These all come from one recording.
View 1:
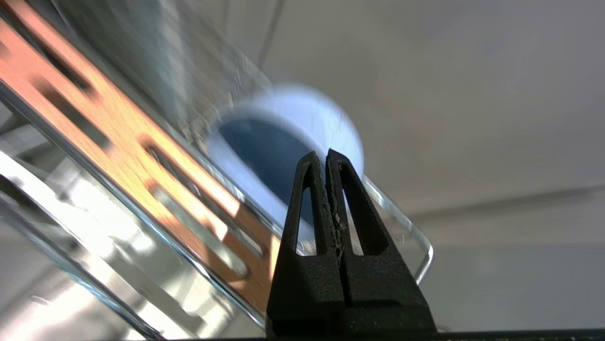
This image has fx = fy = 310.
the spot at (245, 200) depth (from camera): 183 millimeters
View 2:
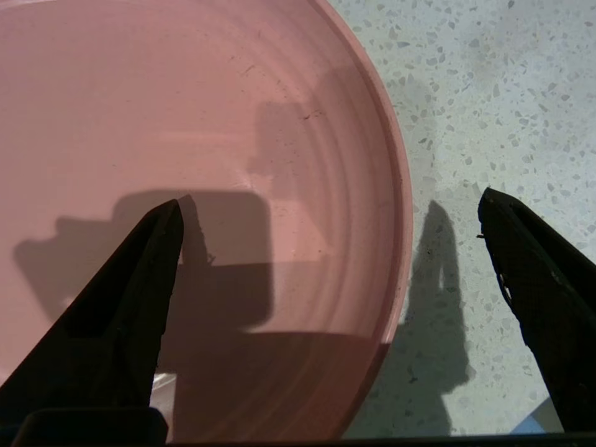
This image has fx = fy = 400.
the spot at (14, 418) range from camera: 61 millimeters
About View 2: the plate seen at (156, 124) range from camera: 135 millimeters
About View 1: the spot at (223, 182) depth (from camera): 183 millimeters
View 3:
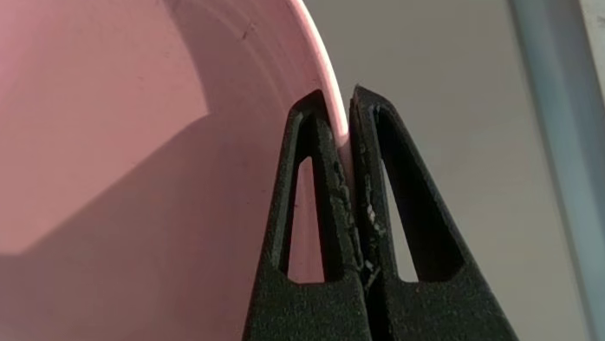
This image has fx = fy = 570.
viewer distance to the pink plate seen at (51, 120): 189 millimeters
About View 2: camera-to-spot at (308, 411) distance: 120 millimeters
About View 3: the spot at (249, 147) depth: 163 millimeters
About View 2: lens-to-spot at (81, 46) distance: 134 millimeters
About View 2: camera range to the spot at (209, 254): 134 millimeters
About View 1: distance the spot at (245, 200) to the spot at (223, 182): 17 millimeters
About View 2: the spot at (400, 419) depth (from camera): 136 millimeters
